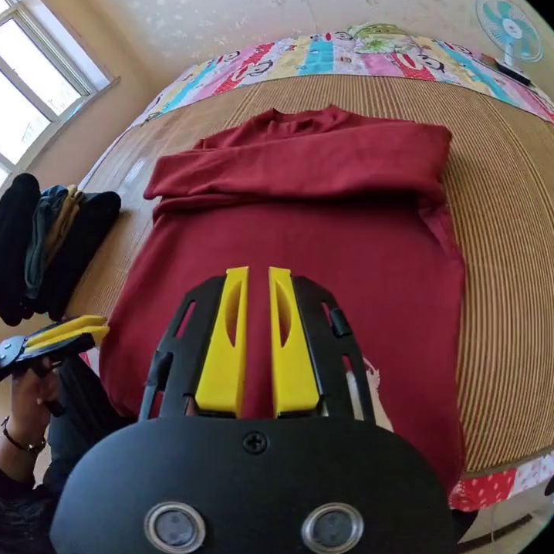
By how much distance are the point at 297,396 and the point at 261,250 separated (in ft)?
0.72

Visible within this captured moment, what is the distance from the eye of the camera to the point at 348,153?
0.25m

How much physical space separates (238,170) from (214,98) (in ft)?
1.76

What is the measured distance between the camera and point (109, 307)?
0.32 meters

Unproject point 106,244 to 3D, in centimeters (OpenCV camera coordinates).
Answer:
(-39.9, -7.8, 40.6)

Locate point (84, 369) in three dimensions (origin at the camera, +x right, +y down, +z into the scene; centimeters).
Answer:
(-41.7, 20.6, 33.0)

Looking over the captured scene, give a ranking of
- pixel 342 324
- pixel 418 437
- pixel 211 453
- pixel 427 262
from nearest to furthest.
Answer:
pixel 211 453 < pixel 342 324 < pixel 418 437 < pixel 427 262

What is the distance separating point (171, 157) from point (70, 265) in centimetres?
35.1

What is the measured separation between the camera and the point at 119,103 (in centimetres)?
95.3

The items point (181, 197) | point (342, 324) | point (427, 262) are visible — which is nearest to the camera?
point (342, 324)

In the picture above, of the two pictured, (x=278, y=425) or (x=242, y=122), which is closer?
(x=278, y=425)

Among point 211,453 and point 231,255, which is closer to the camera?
point 211,453

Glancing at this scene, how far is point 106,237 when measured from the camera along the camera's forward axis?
1.366ft

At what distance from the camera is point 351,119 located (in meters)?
0.33

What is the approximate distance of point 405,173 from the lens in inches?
8.27

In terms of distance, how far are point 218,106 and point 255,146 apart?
0.40 m

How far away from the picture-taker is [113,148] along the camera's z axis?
2.304ft

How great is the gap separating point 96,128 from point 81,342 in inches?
61.04

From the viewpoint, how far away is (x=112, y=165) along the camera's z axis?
24.00 inches

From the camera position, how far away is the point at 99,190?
0.55 m

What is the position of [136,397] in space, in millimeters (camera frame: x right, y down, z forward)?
(-191, 168, 231)

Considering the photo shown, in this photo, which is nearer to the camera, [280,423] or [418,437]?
[280,423]

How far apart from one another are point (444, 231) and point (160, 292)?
371 mm
